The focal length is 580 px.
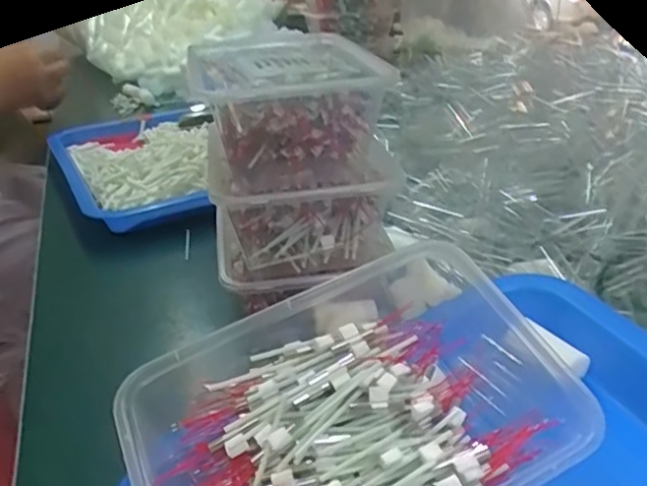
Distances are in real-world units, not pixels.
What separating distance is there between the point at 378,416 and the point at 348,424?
1.3 cm

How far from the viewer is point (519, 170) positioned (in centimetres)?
53.6

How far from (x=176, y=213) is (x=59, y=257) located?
118mm

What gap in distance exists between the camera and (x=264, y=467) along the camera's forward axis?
0.752ft

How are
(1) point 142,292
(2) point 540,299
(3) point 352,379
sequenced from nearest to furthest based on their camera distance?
(3) point 352,379 < (2) point 540,299 < (1) point 142,292

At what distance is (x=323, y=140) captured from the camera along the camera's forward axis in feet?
1.237

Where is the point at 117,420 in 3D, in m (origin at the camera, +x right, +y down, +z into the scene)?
(-0.084, 0.073, 0.238)

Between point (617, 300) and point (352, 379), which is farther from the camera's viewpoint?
point (617, 300)

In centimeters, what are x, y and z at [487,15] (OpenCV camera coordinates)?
(33.7, -46.9, 119.4)

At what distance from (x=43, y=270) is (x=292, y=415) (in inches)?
13.75

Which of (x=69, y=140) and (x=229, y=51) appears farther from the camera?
(x=69, y=140)

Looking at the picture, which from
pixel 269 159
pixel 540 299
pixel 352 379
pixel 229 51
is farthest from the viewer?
pixel 229 51

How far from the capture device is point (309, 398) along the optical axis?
0.827ft

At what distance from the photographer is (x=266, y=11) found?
4.412ft

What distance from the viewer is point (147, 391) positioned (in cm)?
24.8

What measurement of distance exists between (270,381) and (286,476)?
0.137 ft

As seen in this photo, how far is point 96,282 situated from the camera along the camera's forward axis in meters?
0.512

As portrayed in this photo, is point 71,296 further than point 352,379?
Yes

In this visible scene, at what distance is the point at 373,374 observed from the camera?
255 millimetres

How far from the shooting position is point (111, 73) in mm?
1098

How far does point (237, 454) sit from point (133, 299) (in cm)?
29.8

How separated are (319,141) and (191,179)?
0.293 meters

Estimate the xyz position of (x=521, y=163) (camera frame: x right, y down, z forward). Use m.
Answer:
(0.184, -0.073, 0.537)
